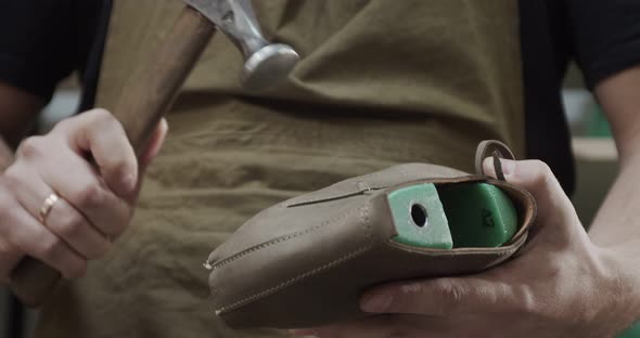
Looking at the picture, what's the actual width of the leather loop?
0.9 in
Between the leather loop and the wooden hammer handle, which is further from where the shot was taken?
the wooden hammer handle
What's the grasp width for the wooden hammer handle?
1.1 in
